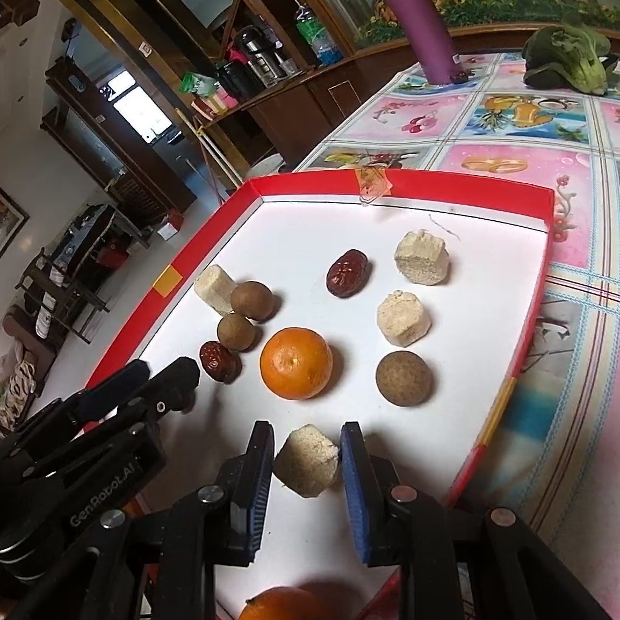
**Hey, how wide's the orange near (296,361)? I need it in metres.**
0.032m

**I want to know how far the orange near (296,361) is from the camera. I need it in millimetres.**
138mm

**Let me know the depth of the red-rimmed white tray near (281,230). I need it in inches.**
10.0in

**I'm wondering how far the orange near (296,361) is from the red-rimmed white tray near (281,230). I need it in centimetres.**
15.3cm

